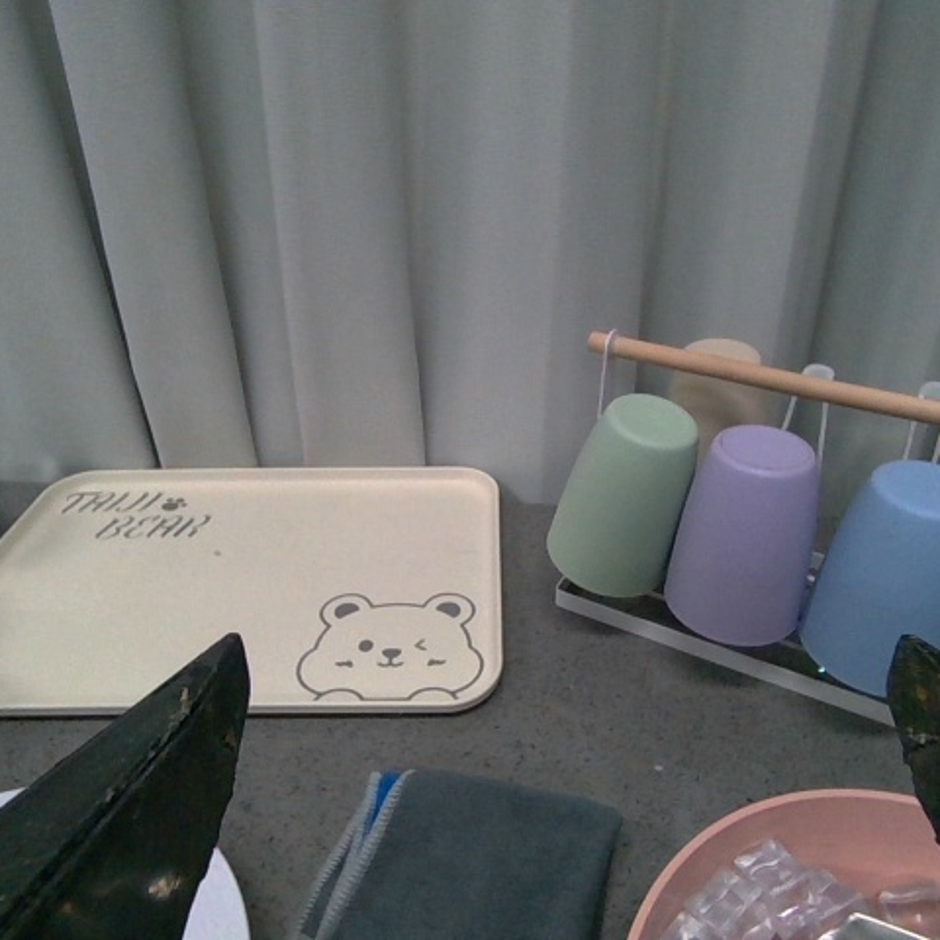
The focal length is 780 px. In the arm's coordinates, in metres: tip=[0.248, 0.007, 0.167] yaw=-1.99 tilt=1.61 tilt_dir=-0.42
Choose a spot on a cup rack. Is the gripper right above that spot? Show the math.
Cup rack: at (817, 394)
Where the gripper would land: below the picture
Error right in the picture ≈ 0.176 m
Error up in the picture ≈ 0.342 m
Picture right, in the arm's axes = (cos(yaw), sin(yaw)) = (cos(-1.99), sin(-1.99)) = (-0.407, -0.913)
Picture up, in the arm's axes = (-sin(yaw), cos(yaw)) = (0.913, -0.407)
Move = error right * picture right + error up * picture up = 0.176 * (-0.407, -0.913) + 0.342 * (0.913, -0.407) = (0.241, -0.300) m
Goal = tip + move = (0.248, 0.007) + (0.241, -0.300) = (0.489, -0.293) m
Distance to move = sqrt(0.241^2 + (-0.300)^2) = 0.385 m
Lined up (within 0.02 m)? 0.385 >= 0.02, so no
